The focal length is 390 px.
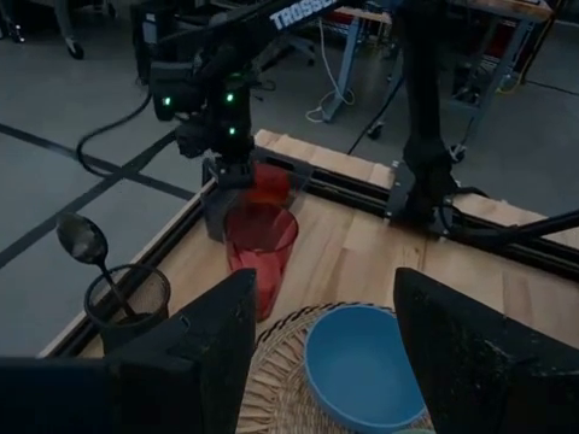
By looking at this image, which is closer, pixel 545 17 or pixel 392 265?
pixel 392 265

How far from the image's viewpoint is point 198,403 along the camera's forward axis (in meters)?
0.060

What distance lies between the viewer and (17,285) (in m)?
1.569

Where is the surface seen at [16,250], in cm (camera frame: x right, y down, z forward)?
(-118.3, 14.4, 170.1)

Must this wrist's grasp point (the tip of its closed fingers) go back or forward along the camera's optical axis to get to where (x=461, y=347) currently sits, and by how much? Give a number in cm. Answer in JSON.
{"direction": "back", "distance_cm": 3.7}

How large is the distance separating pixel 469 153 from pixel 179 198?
6.803ft

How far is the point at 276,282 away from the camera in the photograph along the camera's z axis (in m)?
0.499

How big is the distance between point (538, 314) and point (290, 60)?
372.4 centimetres

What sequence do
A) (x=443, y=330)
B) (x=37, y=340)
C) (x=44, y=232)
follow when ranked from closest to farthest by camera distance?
(x=443, y=330)
(x=37, y=340)
(x=44, y=232)

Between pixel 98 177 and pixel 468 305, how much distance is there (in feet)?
7.702

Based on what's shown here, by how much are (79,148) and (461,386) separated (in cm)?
262.0

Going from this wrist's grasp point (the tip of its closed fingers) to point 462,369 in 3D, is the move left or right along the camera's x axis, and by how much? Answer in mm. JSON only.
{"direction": "right", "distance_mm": 20}

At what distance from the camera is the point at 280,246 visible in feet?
1.585

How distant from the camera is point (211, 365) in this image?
0.066m

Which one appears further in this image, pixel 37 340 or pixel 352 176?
pixel 37 340

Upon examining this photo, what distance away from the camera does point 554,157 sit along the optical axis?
2946 millimetres

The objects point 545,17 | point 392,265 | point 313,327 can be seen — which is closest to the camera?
point 313,327

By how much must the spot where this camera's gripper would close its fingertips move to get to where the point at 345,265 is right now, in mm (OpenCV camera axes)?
(81, 61, 541)

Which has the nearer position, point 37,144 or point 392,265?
point 392,265

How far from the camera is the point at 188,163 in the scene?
7.778 ft

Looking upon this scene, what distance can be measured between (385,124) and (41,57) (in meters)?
2.865

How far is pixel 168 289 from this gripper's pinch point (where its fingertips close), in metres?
0.386

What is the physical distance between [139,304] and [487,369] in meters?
0.544

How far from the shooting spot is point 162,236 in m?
0.623

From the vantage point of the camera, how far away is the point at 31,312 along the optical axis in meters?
1.485

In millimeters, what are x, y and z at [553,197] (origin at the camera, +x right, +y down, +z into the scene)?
(1742, -132, 2524)

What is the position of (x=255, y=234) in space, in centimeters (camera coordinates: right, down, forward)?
(-4.3, 2.2, 49.1)
